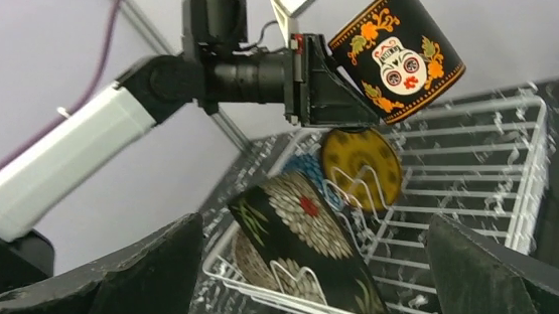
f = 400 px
spatial distance the dish rack at <473, 157> to the yellow plate at <345, 151>: 0.195 m
the yellow plate - width: 0.145 m
